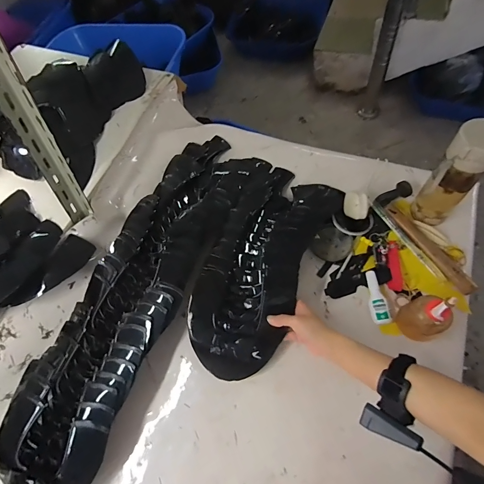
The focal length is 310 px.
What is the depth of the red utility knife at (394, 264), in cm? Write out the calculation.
Opposite edges: (395, 243), (395, 292)
True span across the line of sight ≈ 9.2 cm
Apparent span = 292 - 243 = 49 px
Distance from the camera = focal length × true span / apparent span = 310 × 9.2 / 49 = 58.2 cm
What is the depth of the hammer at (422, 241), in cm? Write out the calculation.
Opposite edges: (376, 199), (470, 294)
True span across the line of sight ≈ 26.0 cm
Apparent span = √((470 - 376)² + (294 - 199)²) = 134 px
Distance from the camera = focal length × true span / apparent span = 310 × 26.0 / 134 = 60.1 cm
